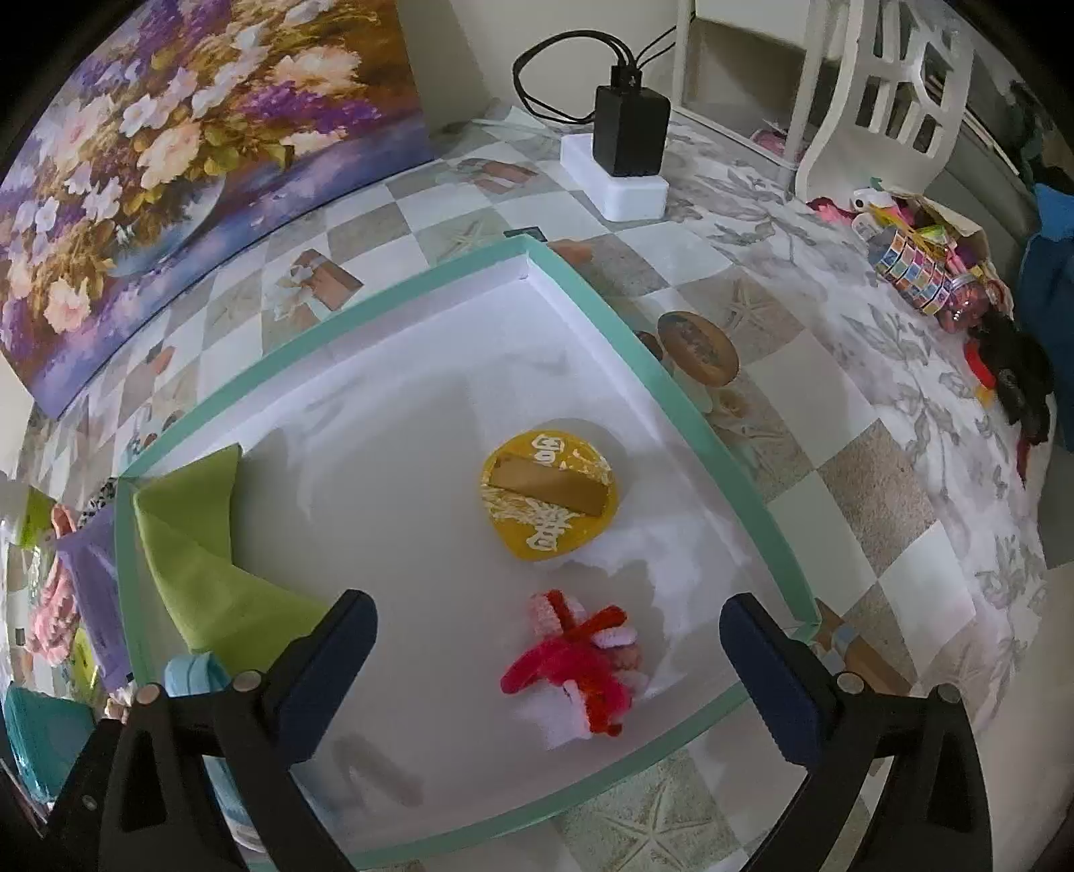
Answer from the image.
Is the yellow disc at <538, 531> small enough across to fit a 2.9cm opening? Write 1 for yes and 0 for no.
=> 0
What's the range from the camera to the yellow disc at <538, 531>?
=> around 14.8cm
